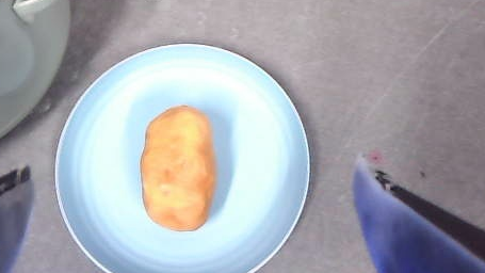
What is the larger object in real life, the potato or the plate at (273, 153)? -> plate
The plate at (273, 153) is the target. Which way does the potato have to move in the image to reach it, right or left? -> right
